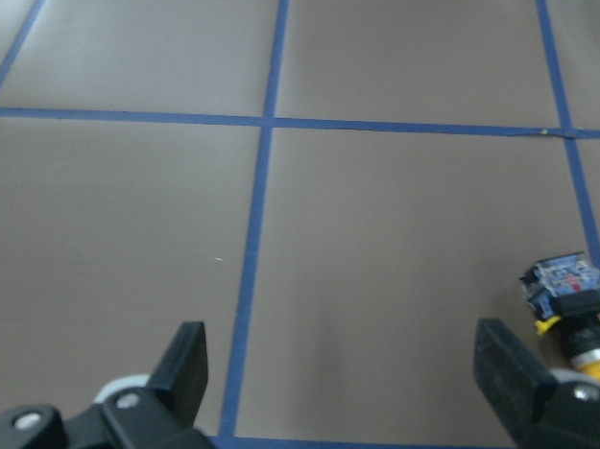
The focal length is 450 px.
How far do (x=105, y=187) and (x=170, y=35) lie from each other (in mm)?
166

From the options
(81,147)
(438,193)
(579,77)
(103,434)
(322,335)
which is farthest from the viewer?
(579,77)

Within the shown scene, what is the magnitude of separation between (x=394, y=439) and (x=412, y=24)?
1.155ft

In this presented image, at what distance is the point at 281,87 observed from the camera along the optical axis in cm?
38.3

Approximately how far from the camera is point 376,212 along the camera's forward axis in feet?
1.07

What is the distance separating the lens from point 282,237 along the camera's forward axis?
0.32 metres

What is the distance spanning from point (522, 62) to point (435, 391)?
0.973ft

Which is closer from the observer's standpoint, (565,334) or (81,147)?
(565,334)

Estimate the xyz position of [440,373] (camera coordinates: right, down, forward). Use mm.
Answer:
(87, 92, 276)

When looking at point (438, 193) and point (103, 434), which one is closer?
point (103, 434)

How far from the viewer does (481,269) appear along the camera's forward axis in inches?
12.08

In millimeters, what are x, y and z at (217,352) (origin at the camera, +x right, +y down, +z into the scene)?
(-52, 81, 283)

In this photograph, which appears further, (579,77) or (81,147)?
(579,77)

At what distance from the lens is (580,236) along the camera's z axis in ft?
1.04

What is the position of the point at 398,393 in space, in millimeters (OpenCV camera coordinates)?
(60, 103, 270)

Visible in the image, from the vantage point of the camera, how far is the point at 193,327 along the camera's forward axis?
14.0cm

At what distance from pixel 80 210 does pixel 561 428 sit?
328mm

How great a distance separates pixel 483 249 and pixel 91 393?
0.27 m

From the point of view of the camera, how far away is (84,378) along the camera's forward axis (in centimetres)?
27.7

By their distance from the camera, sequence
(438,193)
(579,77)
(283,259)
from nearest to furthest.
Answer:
(283,259) < (438,193) < (579,77)

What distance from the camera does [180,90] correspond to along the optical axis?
1.257 ft

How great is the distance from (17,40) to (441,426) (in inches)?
18.57

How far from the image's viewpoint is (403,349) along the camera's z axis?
0.28 metres
